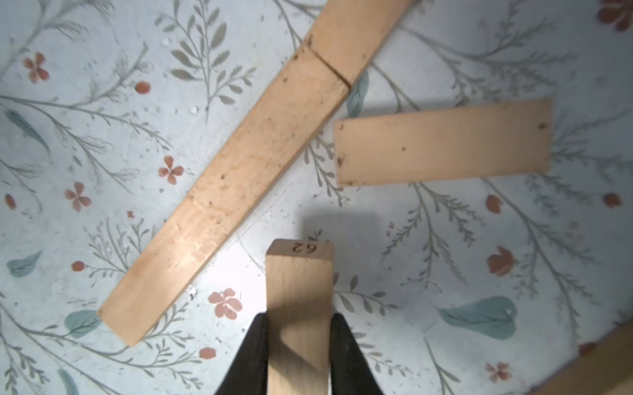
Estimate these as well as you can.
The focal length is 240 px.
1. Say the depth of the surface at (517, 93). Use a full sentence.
The surface at (517, 93) is at a depth of 10.0 centimetres.
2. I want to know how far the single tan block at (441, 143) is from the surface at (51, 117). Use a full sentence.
Between the single tan block at (441, 143) and the surface at (51, 117), the distance is 18.4 centimetres.
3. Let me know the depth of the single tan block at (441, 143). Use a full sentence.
The camera is separated from the single tan block at (441, 143) by 9.0 centimetres.
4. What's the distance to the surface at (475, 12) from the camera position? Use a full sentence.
Measured from the camera, the surface at (475, 12) is 9.6 centimetres away.
